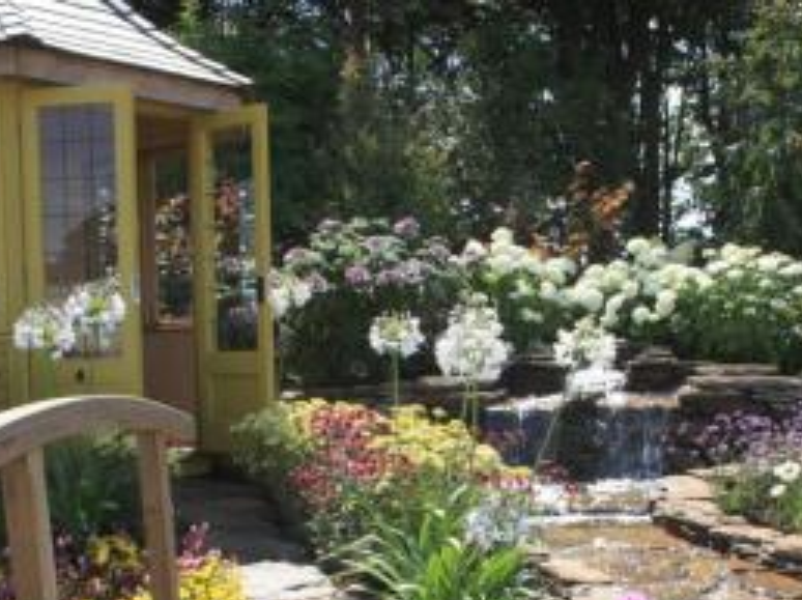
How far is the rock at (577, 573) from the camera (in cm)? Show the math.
Edges: (541, 565), (612, 580)
Physical size: about 34.5 cm
Apparent size = sqrt((612 - 541)^2 + (580 - 565)^2) = 73 px
Focal length: about 1470 px
Depth = focal length * physical size / apparent size = 1470 * 34.5 / 73 = 694.7 cm
